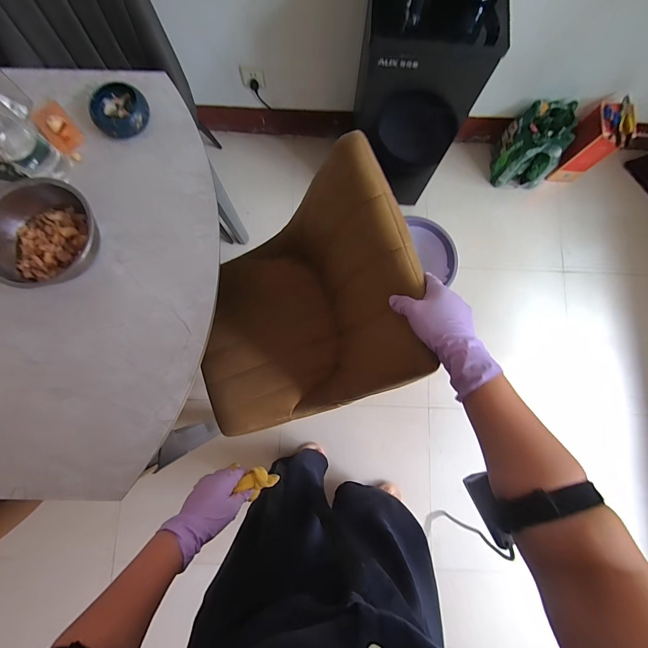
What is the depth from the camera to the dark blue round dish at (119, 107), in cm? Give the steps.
Edge pixels: (89, 110), (149, 110)
Real size across the view ~ 11.6 cm
Size in the image = 149 - 89 = 60 px
Focal length ~ 320 px
Depth = focal length * real size / size in the image = 320 * 11.6 / 60 = 61.9 cm
